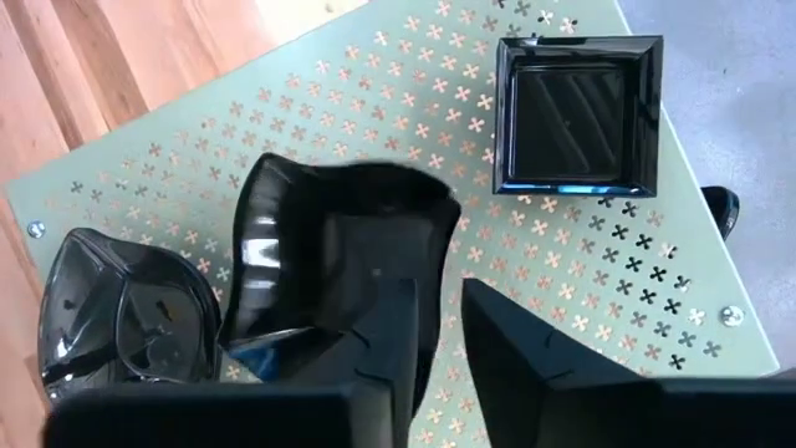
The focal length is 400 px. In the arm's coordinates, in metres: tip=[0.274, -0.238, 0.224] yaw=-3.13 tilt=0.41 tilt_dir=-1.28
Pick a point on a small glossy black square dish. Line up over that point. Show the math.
Small glossy black square dish: pixel (578, 82)
Going straight down, the gripper lands at: (449, 269)
Error right in the picture ≈ 0.054 m
Error up in the picture ≈ 0.078 m
Picture right, in the arm's axes = (cos(yaw), sin(yaw)) = (cos(-3.13), sin(-3.13)) = (-1.000, -0.012)
Picture up, in the arm's axes = (-sin(yaw), cos(yaw)) = (0.012, -1.000)
Move = error right × picture right + error up × picture up = 0.054 × (-1.000, -0.012) + 0.078 × (0.012, -1.000) = (-0.053, -0.079) m
Target = tip + move = (0.274, -0.238) + (-0.053, -0.079) = (0.221, -0.317) m
Distance to move = √((-0.053)² + (-0.079)²) = 0.095 m
Lined up before moving (within 0.02 m)? 0.095 ≥ 0.02, so no
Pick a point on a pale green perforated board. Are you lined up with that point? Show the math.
Pale green perforated board: pixel (374, 91)
Going straight down, the gripper lands at: (449, 269)
Error right in the picture ≈ -0.034 m
Error up in the picture ≈ 0.083 m
Picture right, in the arm's axes = (cos(yaw), sin(yaw)) = (cos(-3.13), sin(-3.13)) = (-1.000, -0.012)
Picture up, in the arm's axes = (-sin(yaw), cos(yaw)) = (0.012, -1.000)
Move = error right × picture right + error up × picture up = -0.034 × (-1.000, -0.012) + 0.083 × (0.012, -1.000) = (0.035, -0.083) m
Target = tip + move = (0.274, -0.238) + (0.035, -0.083) = (0.309, -0.321) m
Distance to move = √(0.035² + (-0.083)²) = 0.090 m
Lined up (within 0.02 m)? 0.090 ≥ 0.02, so no
